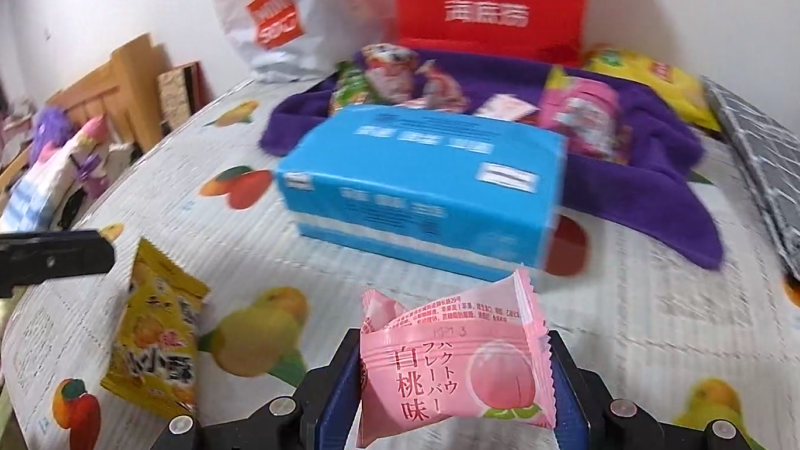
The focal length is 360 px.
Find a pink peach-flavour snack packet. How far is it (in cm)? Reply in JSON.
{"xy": [470, 353], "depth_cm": 9.6}
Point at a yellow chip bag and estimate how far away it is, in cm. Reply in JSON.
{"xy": [158, 382], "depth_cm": 11.8}
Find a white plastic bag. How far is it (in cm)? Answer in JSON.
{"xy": [294, 7], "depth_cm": 35.3}
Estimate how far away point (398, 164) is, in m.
0.18
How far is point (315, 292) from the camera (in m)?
0.19
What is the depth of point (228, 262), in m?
0.21
